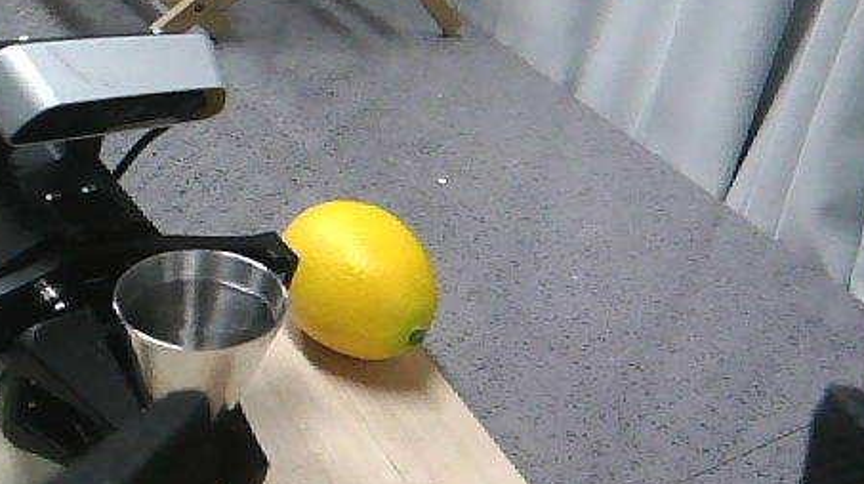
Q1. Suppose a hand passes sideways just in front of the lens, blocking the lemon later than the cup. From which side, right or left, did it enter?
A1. Left.

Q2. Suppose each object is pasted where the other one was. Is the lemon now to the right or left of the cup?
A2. Left.

